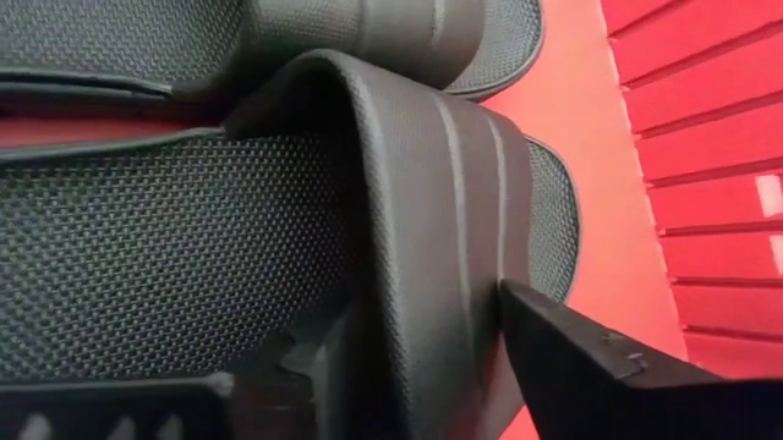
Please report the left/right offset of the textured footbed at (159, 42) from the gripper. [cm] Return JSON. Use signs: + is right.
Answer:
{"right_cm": -6.9}
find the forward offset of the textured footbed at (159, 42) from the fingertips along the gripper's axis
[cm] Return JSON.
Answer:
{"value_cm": 1.1}
